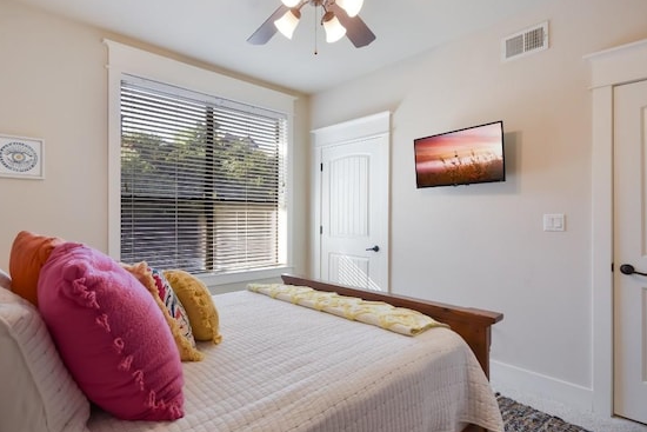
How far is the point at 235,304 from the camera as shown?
2009mm

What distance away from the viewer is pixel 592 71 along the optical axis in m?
2.24

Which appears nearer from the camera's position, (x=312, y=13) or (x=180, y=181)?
(x=312, y=13)

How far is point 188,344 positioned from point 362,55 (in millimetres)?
2810

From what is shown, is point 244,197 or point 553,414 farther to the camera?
point 244,197

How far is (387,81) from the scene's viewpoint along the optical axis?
335 centimetres

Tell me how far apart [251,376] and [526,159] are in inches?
93.1

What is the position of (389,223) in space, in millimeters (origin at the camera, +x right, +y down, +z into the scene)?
(625, 68, 3305)

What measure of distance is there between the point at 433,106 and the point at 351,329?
2.21 metres

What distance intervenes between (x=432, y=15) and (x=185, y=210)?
2.53 meters

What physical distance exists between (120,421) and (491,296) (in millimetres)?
2555

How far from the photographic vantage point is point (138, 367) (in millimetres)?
813

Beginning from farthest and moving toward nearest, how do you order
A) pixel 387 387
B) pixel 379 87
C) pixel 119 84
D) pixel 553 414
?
1. pixel 379 87
2. pixel 119 84
3. pixel 553 414
4. pixel 387 387

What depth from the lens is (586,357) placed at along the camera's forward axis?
2.24 m

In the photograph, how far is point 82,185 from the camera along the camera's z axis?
251 cm

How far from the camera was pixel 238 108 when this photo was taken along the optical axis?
3.44 meters

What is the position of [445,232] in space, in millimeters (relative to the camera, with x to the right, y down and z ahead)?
(1013, 139, 2930)

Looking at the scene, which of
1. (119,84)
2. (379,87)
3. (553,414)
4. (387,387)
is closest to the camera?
(387,387)

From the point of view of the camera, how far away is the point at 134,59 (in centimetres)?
273

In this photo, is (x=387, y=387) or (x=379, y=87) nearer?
(x=387, y=387)

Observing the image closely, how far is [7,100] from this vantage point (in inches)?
87.0

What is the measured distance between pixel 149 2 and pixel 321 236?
2.59 metres

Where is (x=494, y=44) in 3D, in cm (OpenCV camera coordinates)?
(129, -130, 267)
